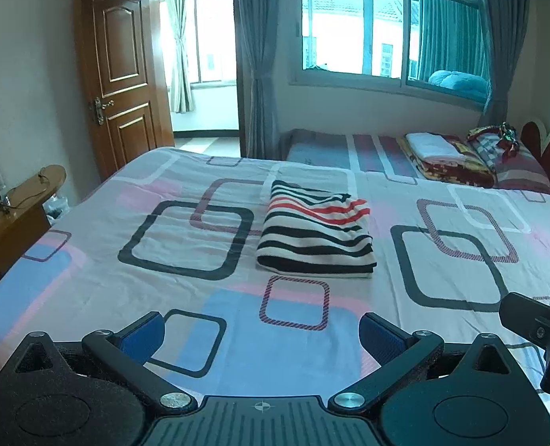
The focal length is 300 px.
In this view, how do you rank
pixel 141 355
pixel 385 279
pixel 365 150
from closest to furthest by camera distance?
pixel 141 355 → pixel 385 279 → pixel 365 150

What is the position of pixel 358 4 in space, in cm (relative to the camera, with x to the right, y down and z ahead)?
(100.4, -260.7, 271.8)

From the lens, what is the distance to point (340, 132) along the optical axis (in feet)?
7.241

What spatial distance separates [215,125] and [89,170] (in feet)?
6.880

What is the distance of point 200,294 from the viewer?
0.507 metres

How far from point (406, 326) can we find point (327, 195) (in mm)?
396

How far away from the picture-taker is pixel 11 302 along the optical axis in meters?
0.420

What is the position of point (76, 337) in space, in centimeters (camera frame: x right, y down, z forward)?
(-33.6, 18.8, 39.6)

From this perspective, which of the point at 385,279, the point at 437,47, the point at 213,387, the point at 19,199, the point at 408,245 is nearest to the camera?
the point at 213,387

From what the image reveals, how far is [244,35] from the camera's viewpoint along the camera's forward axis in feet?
5.867

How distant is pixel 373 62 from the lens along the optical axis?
3023mm

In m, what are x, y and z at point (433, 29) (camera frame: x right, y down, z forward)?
(1.901, -2.364, 2.644)

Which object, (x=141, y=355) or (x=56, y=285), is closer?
(x=141, y=355)

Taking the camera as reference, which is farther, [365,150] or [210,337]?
[365,150]

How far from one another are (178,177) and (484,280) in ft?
2.775

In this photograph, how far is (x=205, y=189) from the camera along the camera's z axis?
2.602 feet

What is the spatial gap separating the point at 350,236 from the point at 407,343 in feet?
1.616

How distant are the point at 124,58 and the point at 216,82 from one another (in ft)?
5.898

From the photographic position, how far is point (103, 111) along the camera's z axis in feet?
5.373

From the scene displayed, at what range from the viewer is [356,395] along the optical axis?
6.2cm

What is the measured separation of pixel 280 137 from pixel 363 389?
7.457 ft

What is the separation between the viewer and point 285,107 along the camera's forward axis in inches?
84.88

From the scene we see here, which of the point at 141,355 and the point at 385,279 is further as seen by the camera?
the point at 385,279
